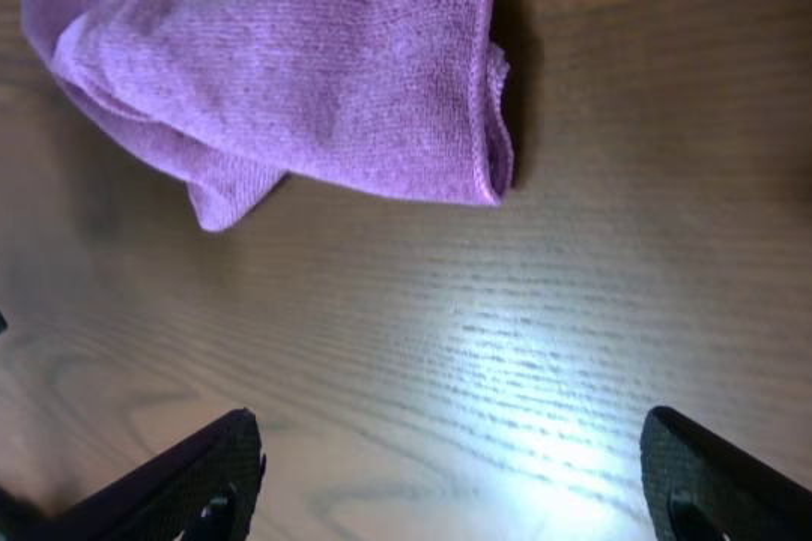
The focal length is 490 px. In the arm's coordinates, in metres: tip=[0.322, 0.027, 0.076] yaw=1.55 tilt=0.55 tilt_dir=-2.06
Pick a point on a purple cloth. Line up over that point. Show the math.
Purple cloth: pixel (339, 90)
Where the gripper would land: (564, 326)
Error right in the picture ≈ -0.073 m
Error up in the picture ≈ 0.079 m
Picture right, in the arm's axes = (cos(yaw), sin(yaw)) = (cos(1.55), sin(1.55)) = (0.021, 1.000)
Picture up, in the arm's axes = (-sin(yaw), cos(yaw)) = (-1.000, 0.021)
Move = error right * picture right + error up * picture up = -0.073 * (0.021, 1.000) + 0.079 * (-1.000, 0.021) = (-0.081, -0.071) m
Goal = tip + move = (0.322, 0.027) + (-0.081, -0.071) = (0.241, -0.044) m
Distance to move = sqrt((-0.081)^2 + (-0.071)^2) = 0.108 m
Already lined up (within 0.02 m)? 0.108 >= 0.02, so no
